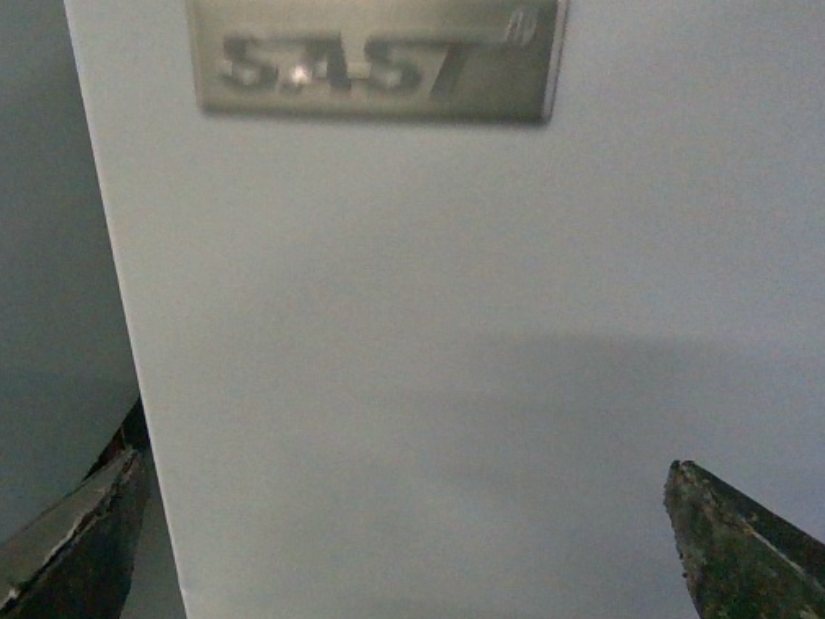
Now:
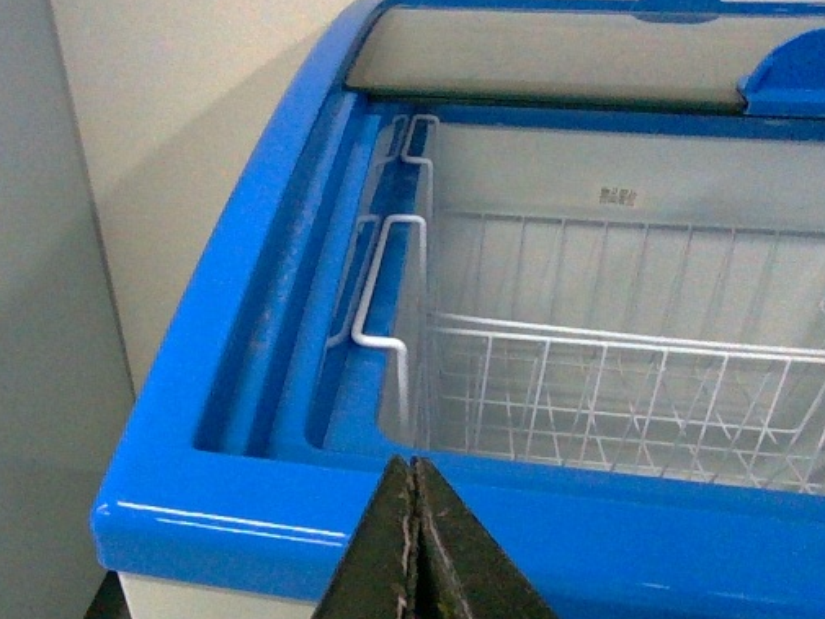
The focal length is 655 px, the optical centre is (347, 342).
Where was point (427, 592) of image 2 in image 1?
on the gripper
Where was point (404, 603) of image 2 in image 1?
on the gripper
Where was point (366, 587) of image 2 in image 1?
on the gripper
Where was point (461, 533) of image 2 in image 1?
on the gripper
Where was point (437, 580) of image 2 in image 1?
on the gripper
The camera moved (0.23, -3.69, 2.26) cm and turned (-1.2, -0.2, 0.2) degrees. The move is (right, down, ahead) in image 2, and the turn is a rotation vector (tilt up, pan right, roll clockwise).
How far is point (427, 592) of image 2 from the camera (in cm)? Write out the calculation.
Same point in image 1: it moves with the camera, so can't triangulate
Depth ≈ 8.2 cm
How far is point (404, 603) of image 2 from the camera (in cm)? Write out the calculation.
Same point in image 1: it moves with the camera, so can't triangulate
Depth ≈ 7.0 cm
